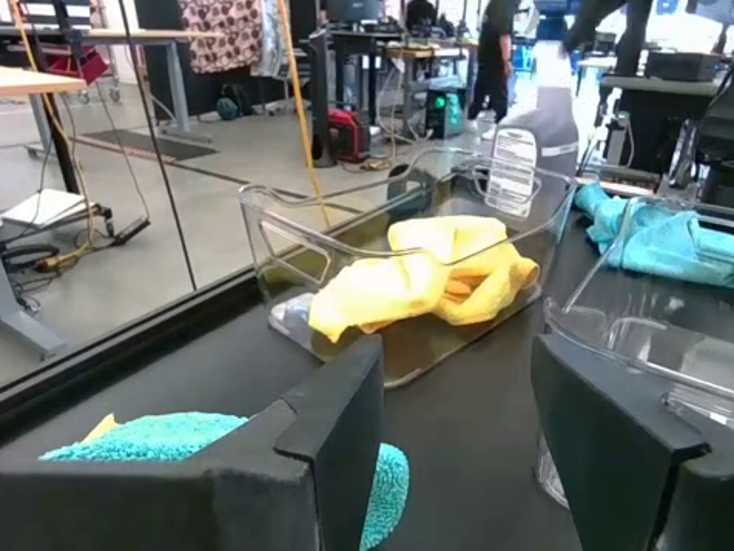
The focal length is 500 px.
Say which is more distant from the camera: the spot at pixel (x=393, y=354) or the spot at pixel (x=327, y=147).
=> spot at pixel (x=327, y=147)
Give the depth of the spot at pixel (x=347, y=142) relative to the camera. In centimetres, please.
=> 436.7
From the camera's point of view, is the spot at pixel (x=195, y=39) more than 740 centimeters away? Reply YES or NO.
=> NO
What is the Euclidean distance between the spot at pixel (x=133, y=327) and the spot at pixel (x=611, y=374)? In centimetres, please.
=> 37.5
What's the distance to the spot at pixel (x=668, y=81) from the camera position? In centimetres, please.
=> 93.8
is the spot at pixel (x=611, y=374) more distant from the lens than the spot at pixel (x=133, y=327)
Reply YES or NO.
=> NO
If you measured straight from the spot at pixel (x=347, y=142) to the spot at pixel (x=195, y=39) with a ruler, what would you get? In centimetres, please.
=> 190.9
